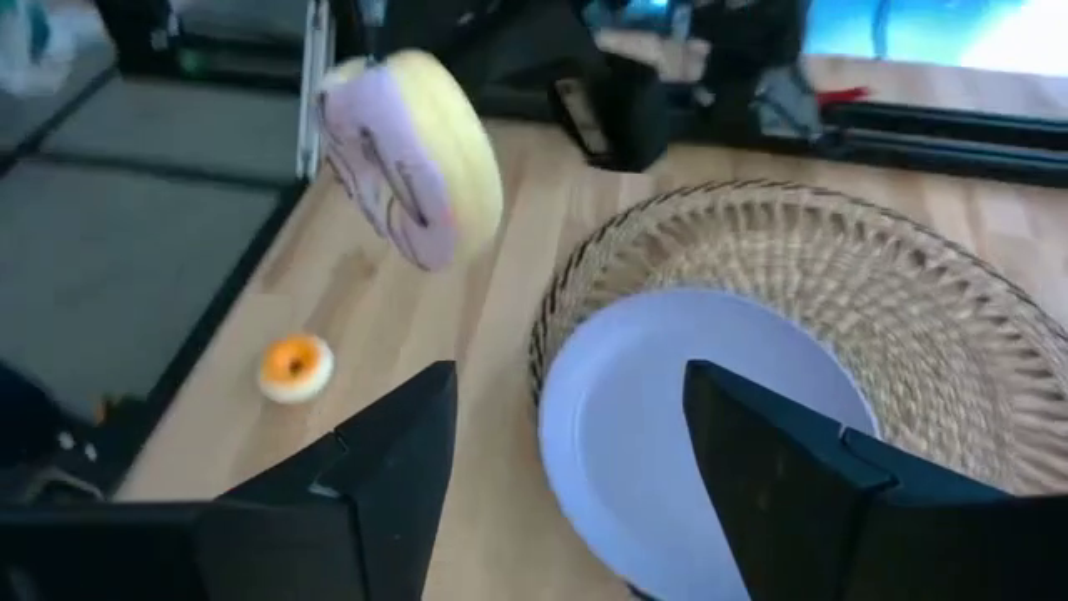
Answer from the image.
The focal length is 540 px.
(1) Ignore everything else; how wide is the donut at pixel [297, 358] in centimeters? Reply in plain English.
Solution: I'd say 4.6cm.
(2) how far between the donut at pixel [297, 358] and the white plate at pixel [618, 451]
Use centimeters. Reply in plain English.
Solution: That's roughly 21.8cm.
